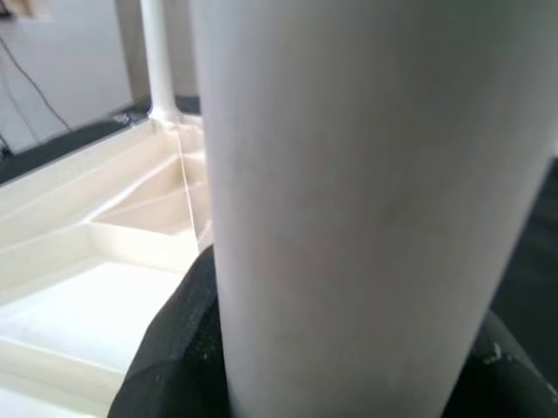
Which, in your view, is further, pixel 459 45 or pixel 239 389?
pixel 239 389

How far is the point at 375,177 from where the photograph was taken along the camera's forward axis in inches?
1.77

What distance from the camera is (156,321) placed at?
62 mm

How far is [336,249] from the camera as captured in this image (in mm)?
50

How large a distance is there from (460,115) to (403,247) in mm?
19

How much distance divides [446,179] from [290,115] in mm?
22

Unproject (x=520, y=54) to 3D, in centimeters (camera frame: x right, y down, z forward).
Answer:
(2.8, -1.7, 4.0)

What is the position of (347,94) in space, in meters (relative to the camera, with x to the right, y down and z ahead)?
(0.008, -0.013, 0.041)

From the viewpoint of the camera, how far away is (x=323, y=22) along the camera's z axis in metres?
0.039

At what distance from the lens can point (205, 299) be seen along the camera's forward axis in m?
0.064

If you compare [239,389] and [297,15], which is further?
[239,389]

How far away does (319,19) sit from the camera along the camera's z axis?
0.126 feet

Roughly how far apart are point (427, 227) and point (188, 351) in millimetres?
41

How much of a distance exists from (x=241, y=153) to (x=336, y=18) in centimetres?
2.1

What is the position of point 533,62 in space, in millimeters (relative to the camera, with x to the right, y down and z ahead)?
(29, -17, 41)

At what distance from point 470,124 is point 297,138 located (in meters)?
0.021

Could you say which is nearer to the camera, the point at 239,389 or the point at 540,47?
the point at 540,47

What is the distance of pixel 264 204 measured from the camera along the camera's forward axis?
50 millimetres

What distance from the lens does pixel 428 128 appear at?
0.139ft

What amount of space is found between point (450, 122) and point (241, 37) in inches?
1.08

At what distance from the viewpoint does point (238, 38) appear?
4.3cm
